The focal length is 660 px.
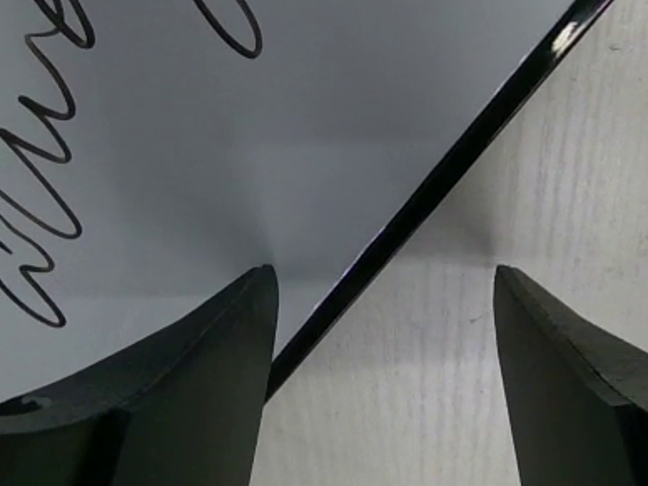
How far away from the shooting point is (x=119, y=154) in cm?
14.6

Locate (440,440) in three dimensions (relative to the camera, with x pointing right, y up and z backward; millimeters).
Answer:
(33, -56, -187)

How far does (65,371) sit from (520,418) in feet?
0.386

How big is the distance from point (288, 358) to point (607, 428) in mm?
109

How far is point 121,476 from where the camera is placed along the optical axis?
0.233 feet

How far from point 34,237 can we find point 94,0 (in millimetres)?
59

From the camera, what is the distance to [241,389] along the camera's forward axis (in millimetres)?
120

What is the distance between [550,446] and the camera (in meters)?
0.102

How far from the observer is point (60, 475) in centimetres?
5.9

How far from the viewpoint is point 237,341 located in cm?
11.7

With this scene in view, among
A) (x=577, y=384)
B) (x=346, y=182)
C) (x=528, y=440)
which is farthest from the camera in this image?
(x=346, y=182)

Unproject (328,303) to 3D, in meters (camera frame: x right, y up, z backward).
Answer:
(0.001, -0.015, -0.163)

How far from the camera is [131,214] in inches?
6.06

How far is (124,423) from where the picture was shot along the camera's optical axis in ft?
0.236

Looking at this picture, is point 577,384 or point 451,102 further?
point 451,102

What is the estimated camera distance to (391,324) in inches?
6.58

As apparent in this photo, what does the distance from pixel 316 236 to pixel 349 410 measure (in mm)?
57

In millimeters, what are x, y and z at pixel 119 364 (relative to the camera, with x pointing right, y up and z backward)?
(-28, -17, -94)

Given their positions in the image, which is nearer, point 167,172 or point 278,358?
point 167,172

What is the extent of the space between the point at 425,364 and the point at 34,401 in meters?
0.111

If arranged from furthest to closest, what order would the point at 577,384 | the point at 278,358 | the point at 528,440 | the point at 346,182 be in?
the point at 278,358, the point at 346,182, the point at 528,440, the point at 577,384

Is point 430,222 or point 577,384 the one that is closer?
point 577,384
